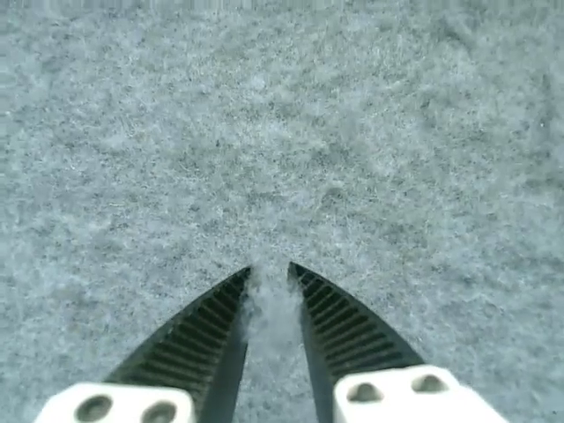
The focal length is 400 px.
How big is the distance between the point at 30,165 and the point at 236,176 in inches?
3.44

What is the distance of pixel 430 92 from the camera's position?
16.6 centimetres

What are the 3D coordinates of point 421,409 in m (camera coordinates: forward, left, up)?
(0.070, -0.025, -0.035)

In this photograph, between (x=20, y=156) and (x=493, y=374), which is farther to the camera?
(x=20, y=156)

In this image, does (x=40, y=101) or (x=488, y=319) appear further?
(x=40, y=101)

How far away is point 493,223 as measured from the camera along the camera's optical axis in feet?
0.513

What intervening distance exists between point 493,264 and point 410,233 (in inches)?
1.31

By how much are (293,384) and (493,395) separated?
7.4cm

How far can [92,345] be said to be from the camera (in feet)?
0.509

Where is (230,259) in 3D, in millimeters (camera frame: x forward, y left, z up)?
(158, 21, -19)

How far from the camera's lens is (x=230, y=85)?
0.558 feet

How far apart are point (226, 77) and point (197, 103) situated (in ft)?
0.055

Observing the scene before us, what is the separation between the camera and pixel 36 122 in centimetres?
17.1

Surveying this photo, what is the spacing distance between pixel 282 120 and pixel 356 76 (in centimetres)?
3.6

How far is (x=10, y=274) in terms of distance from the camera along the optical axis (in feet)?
0.529

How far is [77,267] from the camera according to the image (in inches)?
6.31

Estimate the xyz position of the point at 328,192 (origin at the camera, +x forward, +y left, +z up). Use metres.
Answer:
(0.161, -0.019, 0.007)

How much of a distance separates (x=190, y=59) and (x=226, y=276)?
0.309 ft

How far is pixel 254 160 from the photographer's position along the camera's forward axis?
164 mm

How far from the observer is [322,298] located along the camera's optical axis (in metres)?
0.112
